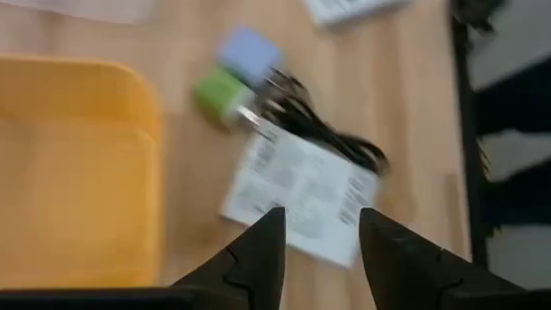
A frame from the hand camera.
**what's the real distance the green-and-white block @ (227,83) to the orange bin @ (64,162)
Give it in meters.**
approximately 0.132 metres

**what's the real distance point (474,144) to point (368,25)
Give it in meters.**
approximately 0.166 metres

**what's the real distance point (53,126) to point (56,170)
Give it in meters.**
approximately 0.033 metres

**what's the real distance point (433,308) to point (84,229)
Give it in meters.**
approximately 0.244 metres

